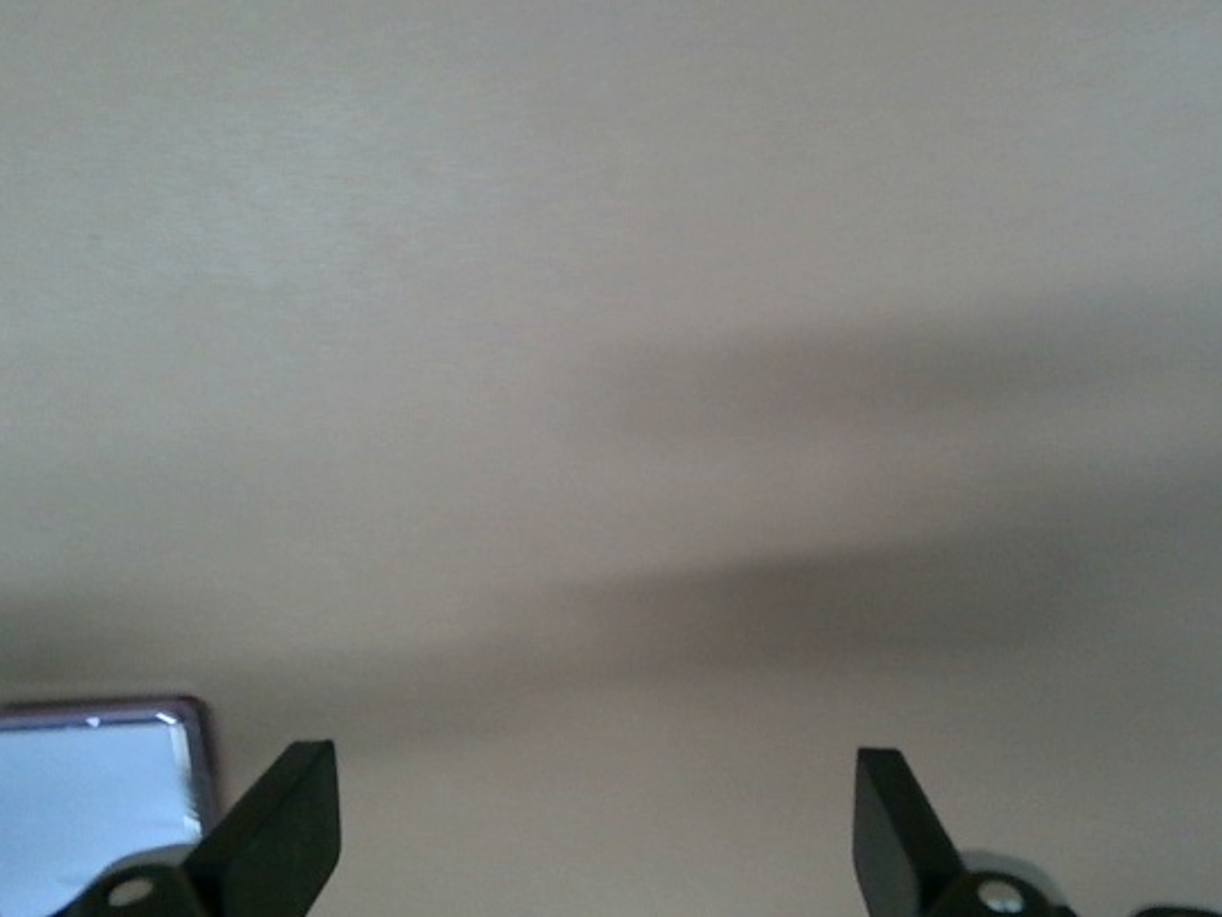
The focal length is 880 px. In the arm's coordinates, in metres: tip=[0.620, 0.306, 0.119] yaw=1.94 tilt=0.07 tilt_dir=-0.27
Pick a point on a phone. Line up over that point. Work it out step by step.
Phone: pixel (73, 786)
Going straight down, the gripper lands at: (641, 570)
Error right in the picture ≈ -0.189 m
Error up in the picture ≈ -0.070 m
Picture right, in the arm's axes = (cos(yaw), sin(yaw)) = (cos(1.94), sin(1.94)) = (-0.361, 0.933)
Picture up, in the arm's axes = (-sin(yaw), cos(yaw)) = (-0.933, -0.361)
Move = error right × picture right + error up × picture up = -0.189 × (-0.361, 0.933) + (-0.070) × (-0.933, -0.361) = (0.134, -0.151) m
New position = tip + move = (0.620, 0.306) + (0.134, -0.151) = (0.754, 0.155) m
Distance to move = √(0.134² + (-0.151)²) = 0.202 m
Already lined up (within 0.02 m)? 0.202 ≥ 0.02, so no
